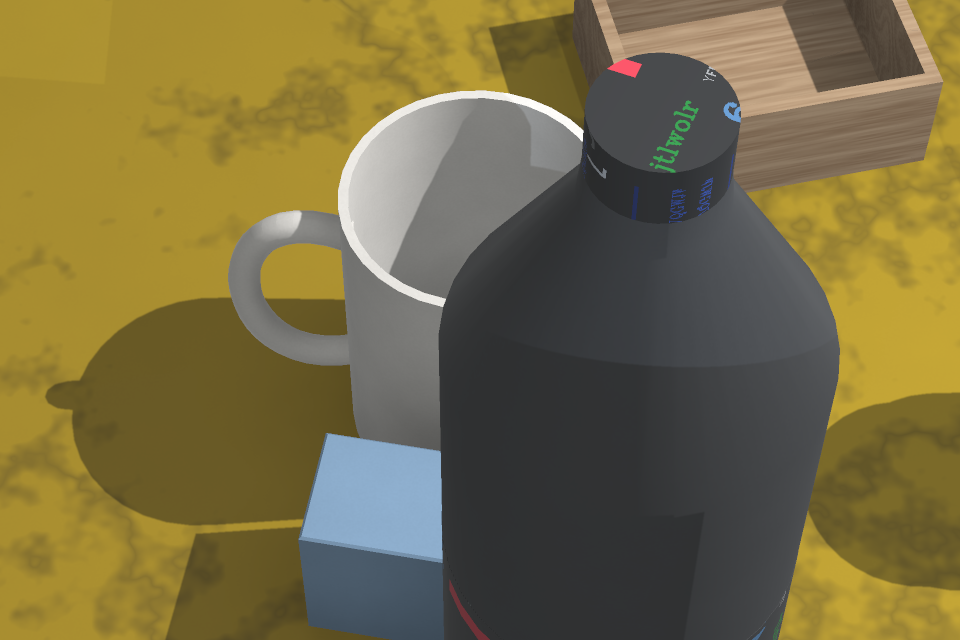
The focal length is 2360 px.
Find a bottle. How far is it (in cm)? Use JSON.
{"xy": [633, 388], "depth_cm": 47.8}
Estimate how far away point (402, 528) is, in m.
0.692
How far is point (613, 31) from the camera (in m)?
0.821
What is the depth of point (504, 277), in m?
0.494
